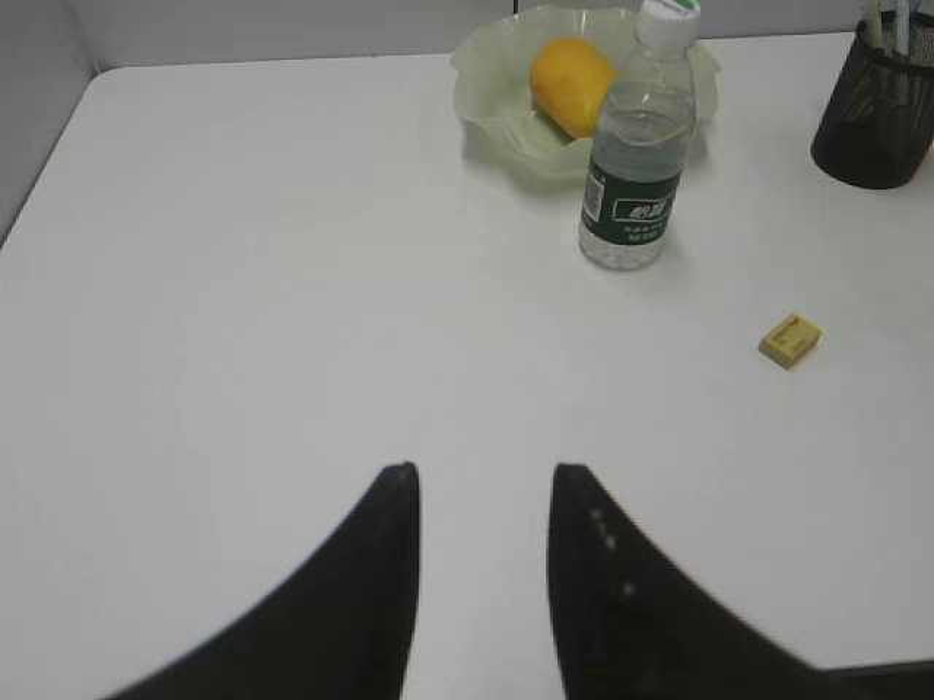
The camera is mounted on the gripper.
Input: If the yellow eraser is dragged toward the bottle located at <647, 120>, which side of the yellow eraser trails, right or left?
Output: right
Input: Hand placement for shoving the yellow eraser toward the gripper: left or right side of it, from the camera's view?
Output: right
Input: Between the bottle located at <647, 120> and the image centre, which has the larger pixel x-coordinate, the object or the centre?
Output: the object
